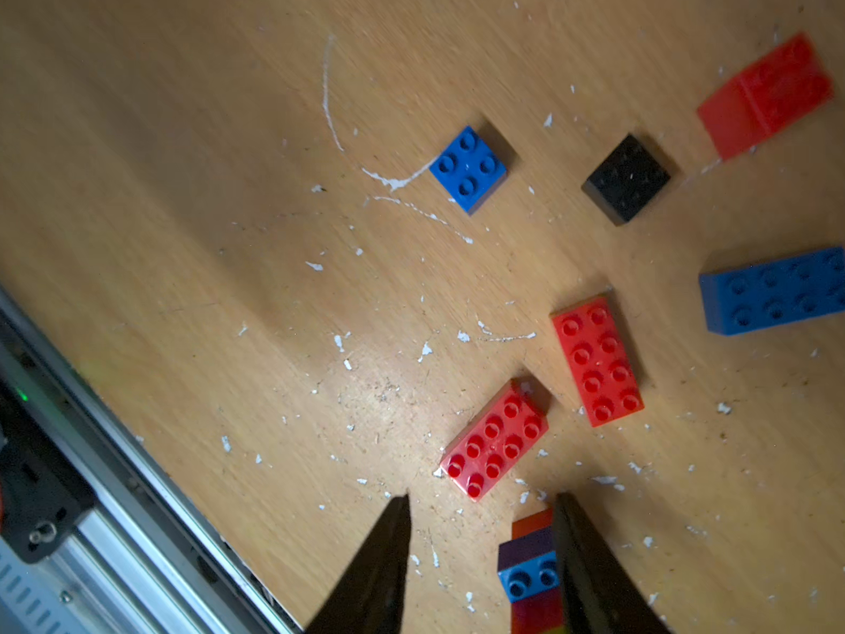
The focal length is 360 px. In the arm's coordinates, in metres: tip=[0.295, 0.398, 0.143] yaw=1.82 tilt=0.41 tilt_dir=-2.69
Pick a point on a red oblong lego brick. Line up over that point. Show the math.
Red oblong lego brick: pixel (506, 427)
Going straight down, the gripper lands at: (493, 382)
Offset right in the picture: about 0.008 m
Offset up in the picture: about -0.021 m
Picture right, in the arm's axes = (cos(yaw), sin(yaw)) = (cos(1.82), sin(1.82)) = (-0.247, 0.969)
Picture up, in the arm's axes = (-sin(yaw), cos(yaw)) = (-0.969, -0.247)
Move = offset right * picture right + offset up * picture up = 0.008 * (-0.247, 0.969) + (-0.021) * (-0.969, -0.247) = (0.018, 0.013) m
Goal = tip + move = (0.295, 0.398) + (0.018, 0.013) = (0.313, 0.411) m
Distance to move = sqrt(0.018^2 + 0.013^2) = 0.022 m
Lined up already (within 0.02 m)? 0.022 >= 0.02, so no
